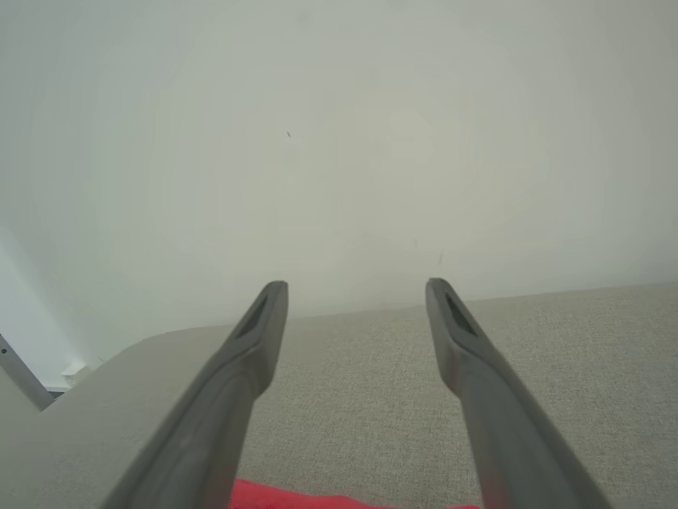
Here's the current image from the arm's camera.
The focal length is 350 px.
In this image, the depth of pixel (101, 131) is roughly 27.4 inches.
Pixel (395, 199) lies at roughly 21.2 inches from the camera.
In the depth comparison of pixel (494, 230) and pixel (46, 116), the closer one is pixel (494, 230).
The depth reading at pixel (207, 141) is 24.4 inches.
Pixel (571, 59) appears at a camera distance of 15.7 inches.
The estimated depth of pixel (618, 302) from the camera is 12.1 inches.
